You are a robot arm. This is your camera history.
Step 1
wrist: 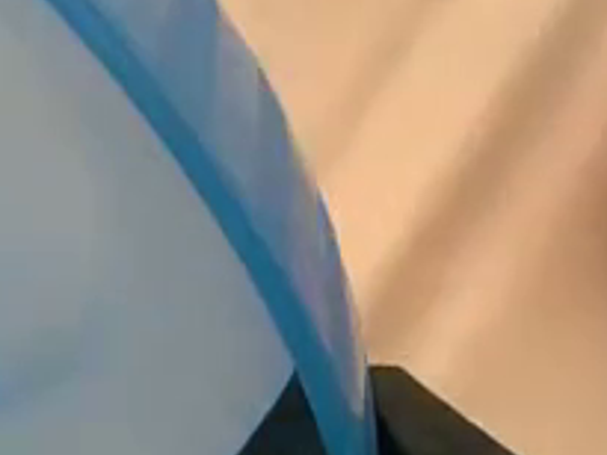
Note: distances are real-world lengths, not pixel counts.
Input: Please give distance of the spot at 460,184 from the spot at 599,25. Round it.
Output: About 0.08 metres.
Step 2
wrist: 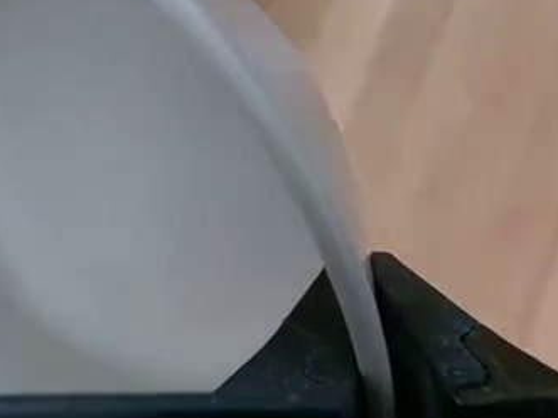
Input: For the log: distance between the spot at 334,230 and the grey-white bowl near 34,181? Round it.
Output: Best guess: 0.11 metres.
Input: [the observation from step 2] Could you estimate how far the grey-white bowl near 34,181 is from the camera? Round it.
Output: About 0.16 metres.
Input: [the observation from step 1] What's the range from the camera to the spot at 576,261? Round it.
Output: About 0.38 metres from the camera.
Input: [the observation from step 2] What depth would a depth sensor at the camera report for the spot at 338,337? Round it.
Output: Its depth is about 0.07 metres.
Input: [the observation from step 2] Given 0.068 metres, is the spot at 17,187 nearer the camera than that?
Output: no
